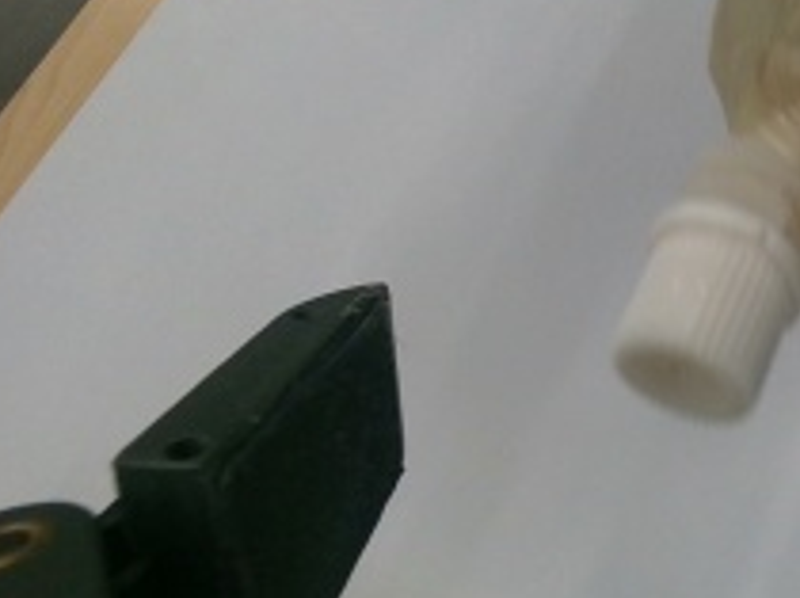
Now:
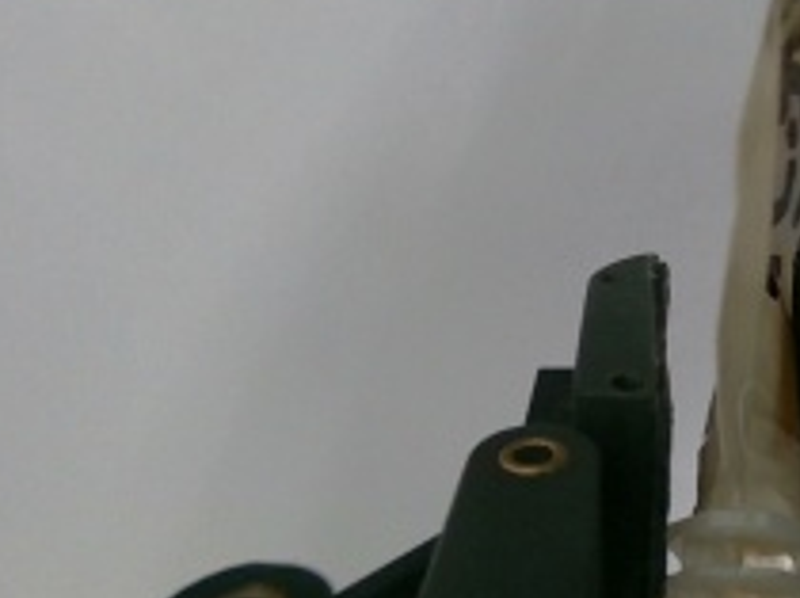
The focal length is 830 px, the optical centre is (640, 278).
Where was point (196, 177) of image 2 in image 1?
[394, 137]
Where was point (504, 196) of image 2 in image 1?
[672, 164]
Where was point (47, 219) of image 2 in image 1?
[266, 169]
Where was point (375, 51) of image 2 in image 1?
[558, 30]
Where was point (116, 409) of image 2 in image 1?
hidden
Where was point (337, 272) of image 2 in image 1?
[515, 226]
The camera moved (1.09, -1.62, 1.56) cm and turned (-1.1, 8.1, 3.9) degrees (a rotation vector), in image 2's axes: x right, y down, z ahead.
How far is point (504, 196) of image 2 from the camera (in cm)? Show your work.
Match in image 1: (672, 164)
Lens distortion: small
Corrected for the turn = (672, 164) rotated by (1.1, -8.1, -3.9) degrees = (546, 149)
Disparity in y = 149 − 196 = -47 px
Pixels from centre = 149 − 278 = -129 px
Depth = (focal length × move down − pixels from centre × move ahead) ÷ disparity = (830 × (-1.62) − (-129) × 1.56) ÷ (-47) = (-1344.6 − (-201.24)) ÷ (-47) = -1143.36 ÷ (-47) = 24.3 cm
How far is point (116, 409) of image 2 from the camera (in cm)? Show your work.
Match in image 1: hidden, so can't triangulate
Depth ≈ 24.5 cm
